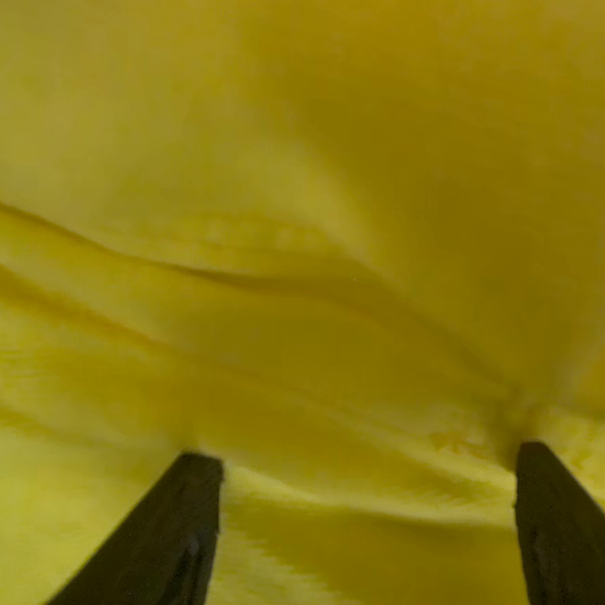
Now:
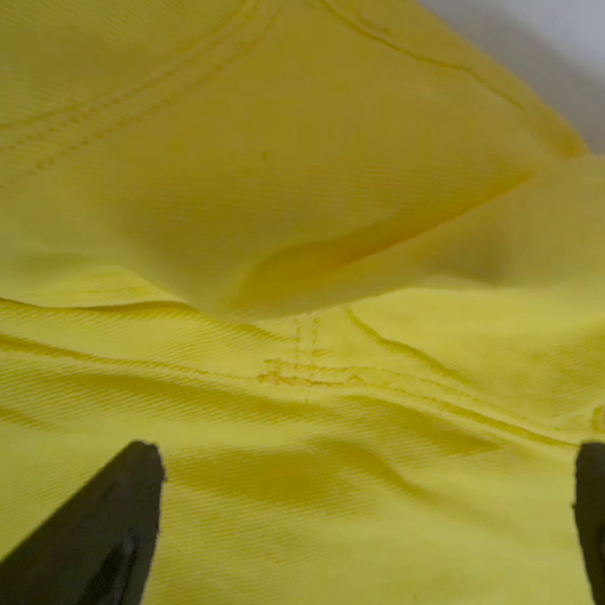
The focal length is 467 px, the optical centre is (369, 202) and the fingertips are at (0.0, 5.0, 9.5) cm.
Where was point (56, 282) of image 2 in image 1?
[157, 217]
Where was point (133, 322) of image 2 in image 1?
[268, 312]
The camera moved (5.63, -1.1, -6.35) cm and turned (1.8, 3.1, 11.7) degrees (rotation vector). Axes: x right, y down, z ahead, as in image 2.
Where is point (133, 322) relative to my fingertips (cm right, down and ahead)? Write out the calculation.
Match in image 1: (268, 312)
Lens distortion: small
Corrected for the turn = (268, 312) rotated by (-1.8, -3.1, -11.7) degrees = (267, 350)
Shift in x = 267 - 133 = 134 px
Pixels from centre = 267 - 369 = -102 px
Depth = (focal length * move right - pixels from centre * move ahead) / shift = (467 * 5.63 - (-102) * (-6.35)) / 134 = (2629.21 - 647.7) / 134 = 1981.51 / 134 = 14.8 cm
Right of the camera ~ -7.5 cm
Down from the camera ~ 3.6 cm
Offset = (right, down, depth) - fingertips = (-7.5, 3.6, 14.8) - (0.0, 5.0, 9.5) = (-7.5, -1.4, 5.3) cm
Between the fingers? no
